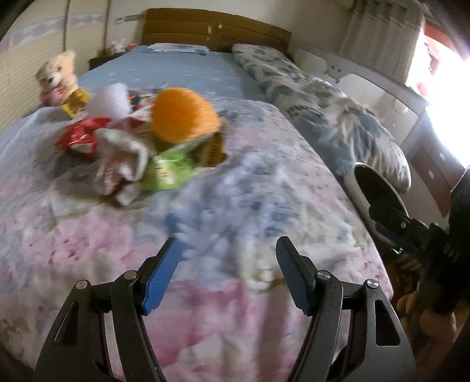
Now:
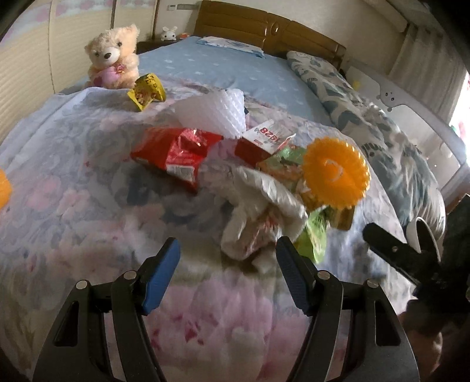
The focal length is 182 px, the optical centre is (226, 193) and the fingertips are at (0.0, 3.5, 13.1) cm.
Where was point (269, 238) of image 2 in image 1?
[118, 172]
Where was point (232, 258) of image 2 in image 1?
[100, 193]
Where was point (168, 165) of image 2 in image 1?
[73, 145]
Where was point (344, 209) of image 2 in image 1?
[211, 148]
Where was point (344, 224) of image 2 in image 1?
[211, 161]
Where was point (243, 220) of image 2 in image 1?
[102, 164]
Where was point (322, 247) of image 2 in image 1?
[180, 180]
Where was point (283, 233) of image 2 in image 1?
[131, 168]
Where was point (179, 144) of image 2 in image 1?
[81, 130]
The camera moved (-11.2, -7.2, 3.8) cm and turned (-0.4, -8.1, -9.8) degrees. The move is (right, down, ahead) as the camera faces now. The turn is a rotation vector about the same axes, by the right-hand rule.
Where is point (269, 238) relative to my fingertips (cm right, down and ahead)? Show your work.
Same point in image 1: (118, 172)
Lens distortion: too large to triangulate
Estimated depth ≈ 13.2 cm
Right of the camera ≈ 3.3 cm
Down from the camera ≈ 3.4 cm
From the fingertips = (right, down, depth) - fingertips = (3.3, 3.4, 13.2) - (0.0, 3.5, 13.1) = (3.3, -0.1, 0.1) cm
Between the fingers? maybe
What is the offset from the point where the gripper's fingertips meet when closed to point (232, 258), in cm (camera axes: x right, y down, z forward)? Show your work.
Same point in image 1: (100, 193)
Lens distortion: too large to triangulate
Estimated depth ≈ 13.7 cm
Right of the camera ≈ 0.5 cm
Down from the camera ≈ 5.1 cm
From the fingertips = (right, down, depth) - fingertips = (0.5, 5.1, 13.7) - (0.0, 3.5, 13.1) = (0.5, 1.6, 0.6) cm
Between the fingers? maybe
